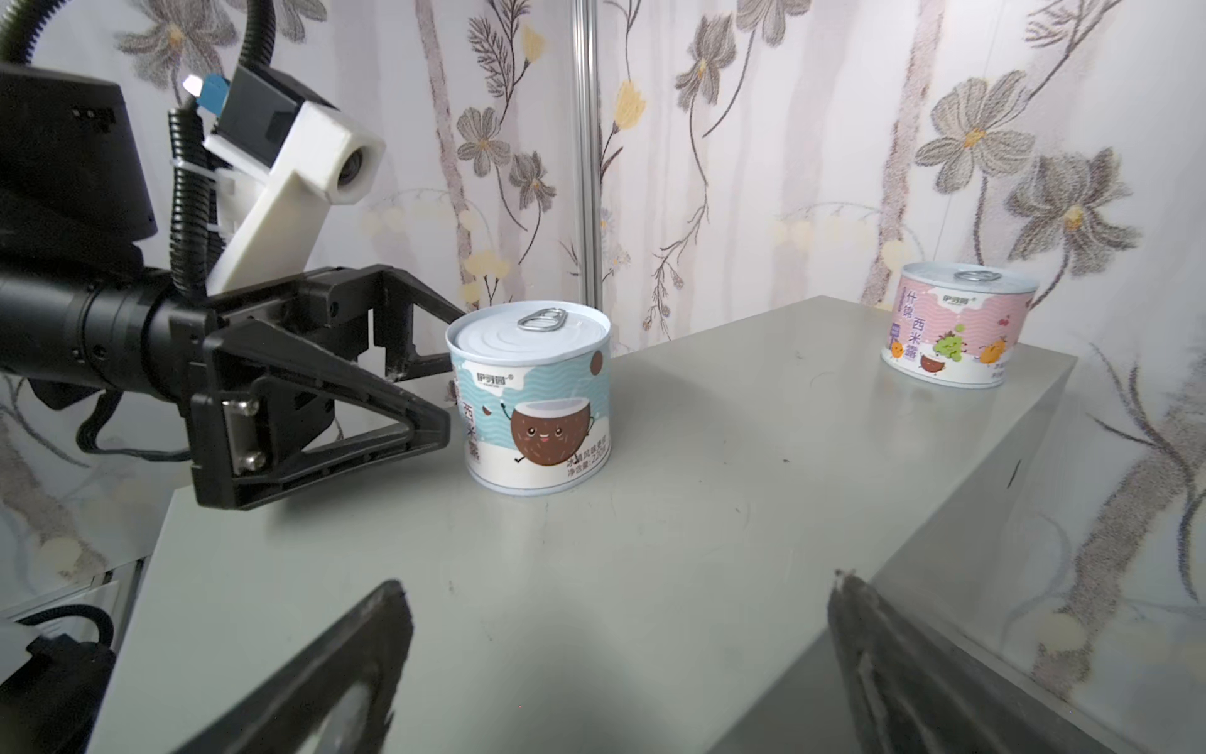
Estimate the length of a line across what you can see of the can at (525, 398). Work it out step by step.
True size ~ 6.8 cm
Edge pixels: (457, 398), (608, 398)
Apparent size = 608 - 457 = 151 px
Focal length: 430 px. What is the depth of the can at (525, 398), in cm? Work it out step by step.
Depth = focal length * true size / apparent size = 430 * 6.8 / 151 = 19.4 cm
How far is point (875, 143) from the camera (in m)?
0.490
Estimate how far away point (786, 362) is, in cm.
32.0
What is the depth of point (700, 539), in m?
0.171
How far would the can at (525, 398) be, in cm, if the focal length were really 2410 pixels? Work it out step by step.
Depth = focal length * true size / apparent size = 2410 * 6.8 / 151 = 108.5 cm
